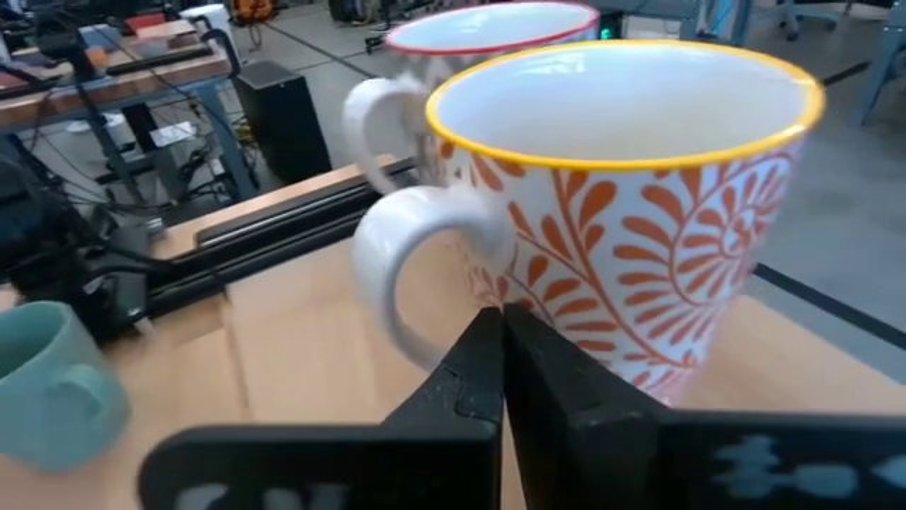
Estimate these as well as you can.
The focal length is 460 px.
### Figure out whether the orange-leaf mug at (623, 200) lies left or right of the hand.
Right

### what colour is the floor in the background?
Grey

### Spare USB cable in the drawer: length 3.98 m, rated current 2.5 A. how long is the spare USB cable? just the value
3.98 m

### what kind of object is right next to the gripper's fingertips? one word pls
Mug

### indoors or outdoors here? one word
Indoors

